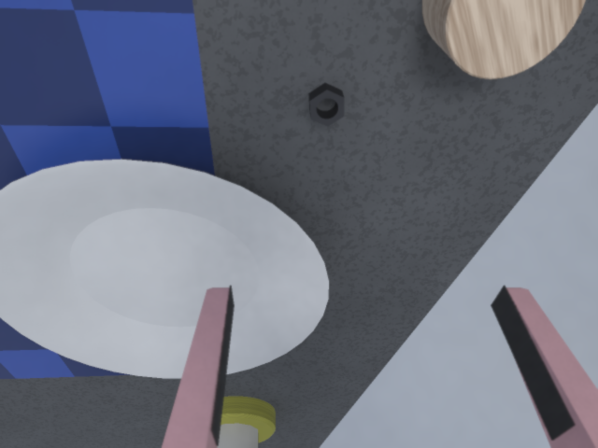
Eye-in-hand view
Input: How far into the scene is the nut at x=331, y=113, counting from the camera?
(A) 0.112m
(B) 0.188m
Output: (B) 0.188m
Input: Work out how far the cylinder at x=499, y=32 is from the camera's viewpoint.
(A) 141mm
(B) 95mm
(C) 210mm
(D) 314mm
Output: (A) 141mm
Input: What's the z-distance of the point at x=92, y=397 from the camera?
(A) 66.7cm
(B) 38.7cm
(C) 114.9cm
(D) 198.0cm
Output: (B) 38.7cm
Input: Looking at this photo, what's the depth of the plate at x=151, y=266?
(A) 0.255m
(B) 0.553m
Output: (A) 0.255m
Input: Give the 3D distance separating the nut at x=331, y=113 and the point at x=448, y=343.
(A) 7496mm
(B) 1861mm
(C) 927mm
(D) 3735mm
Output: (B) 1861mm
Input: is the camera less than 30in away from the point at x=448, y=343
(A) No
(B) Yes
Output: (A) No
